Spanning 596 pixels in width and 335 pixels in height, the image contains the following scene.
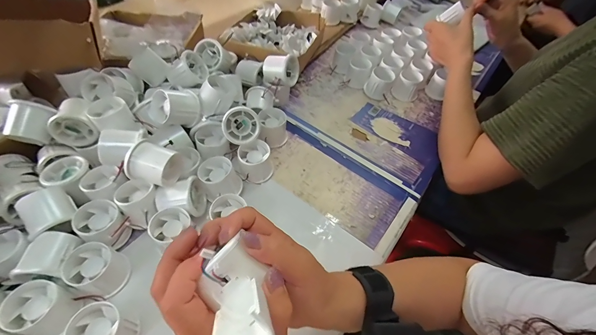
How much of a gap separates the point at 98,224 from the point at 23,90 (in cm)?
29.8

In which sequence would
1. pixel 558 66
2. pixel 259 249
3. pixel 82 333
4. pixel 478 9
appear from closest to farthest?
pixel 259 249, pixel 82 333, pixel 558 66, pixel 478 9

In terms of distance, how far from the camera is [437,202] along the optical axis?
25.71 inches

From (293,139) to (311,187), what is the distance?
0.365 feet

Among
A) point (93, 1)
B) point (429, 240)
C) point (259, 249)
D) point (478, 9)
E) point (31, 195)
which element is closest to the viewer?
point (259, 249)

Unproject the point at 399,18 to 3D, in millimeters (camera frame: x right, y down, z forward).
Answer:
(321, -471, 892)

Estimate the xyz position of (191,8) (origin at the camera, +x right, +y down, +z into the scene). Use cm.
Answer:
(-32.8, -48.8, 86.8)

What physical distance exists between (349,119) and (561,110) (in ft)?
1.04

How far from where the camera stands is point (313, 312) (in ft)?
0.80

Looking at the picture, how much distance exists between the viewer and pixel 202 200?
427mm

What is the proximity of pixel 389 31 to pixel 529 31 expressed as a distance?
59.5cm

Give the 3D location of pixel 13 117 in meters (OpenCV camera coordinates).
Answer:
(-0.400, -0.071, 0.396)

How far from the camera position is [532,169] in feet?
1.30

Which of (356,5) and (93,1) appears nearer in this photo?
(93,1)

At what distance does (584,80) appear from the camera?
0.36 meters

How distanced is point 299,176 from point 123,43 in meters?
0.47

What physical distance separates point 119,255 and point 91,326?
0.297 feet

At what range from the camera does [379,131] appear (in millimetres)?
571

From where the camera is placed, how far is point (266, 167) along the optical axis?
1.583 ft

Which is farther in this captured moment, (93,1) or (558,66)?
(93,1)

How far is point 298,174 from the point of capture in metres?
0.48

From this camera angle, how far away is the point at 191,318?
183 millimetres

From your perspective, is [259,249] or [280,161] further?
[280,161]
